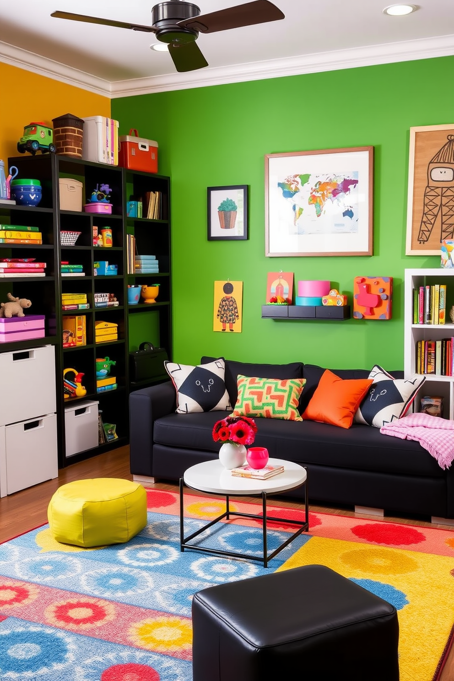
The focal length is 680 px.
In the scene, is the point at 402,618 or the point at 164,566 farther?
the point at 164,566

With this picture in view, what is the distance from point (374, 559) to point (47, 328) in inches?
105

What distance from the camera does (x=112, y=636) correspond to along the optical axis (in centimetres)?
253

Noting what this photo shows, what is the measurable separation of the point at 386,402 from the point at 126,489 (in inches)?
63.7

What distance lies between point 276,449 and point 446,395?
1.28 metres

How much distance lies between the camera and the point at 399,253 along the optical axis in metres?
4.71

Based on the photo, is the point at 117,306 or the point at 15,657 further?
the point at 117,306

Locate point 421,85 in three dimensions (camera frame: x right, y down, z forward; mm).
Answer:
(1305, -1711, 4562)

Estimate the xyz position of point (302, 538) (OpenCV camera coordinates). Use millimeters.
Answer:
(385, 1011, 3469)

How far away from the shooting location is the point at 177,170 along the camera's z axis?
551 cm

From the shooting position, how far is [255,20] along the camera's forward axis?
3.05 meters

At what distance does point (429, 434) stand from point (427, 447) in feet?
0.32

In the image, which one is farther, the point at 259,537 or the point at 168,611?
the point at 259,537

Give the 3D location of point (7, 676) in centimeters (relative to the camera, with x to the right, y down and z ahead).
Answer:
(-74, 114, 230)

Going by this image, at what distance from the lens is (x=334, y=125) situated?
4.85m

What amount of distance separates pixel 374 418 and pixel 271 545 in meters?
1.09

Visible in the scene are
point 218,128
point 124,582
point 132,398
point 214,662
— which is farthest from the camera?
point 218,128

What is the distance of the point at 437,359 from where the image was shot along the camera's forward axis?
425cm

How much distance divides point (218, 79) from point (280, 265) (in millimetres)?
1510

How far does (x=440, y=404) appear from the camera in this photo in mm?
4301

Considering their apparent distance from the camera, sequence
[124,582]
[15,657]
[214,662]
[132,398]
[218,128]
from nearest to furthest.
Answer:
[214,662] < [15,657] < [124,582] < [132,398] < [218,128]

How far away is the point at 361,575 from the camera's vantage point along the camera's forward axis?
3000mm

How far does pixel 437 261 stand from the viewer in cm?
459
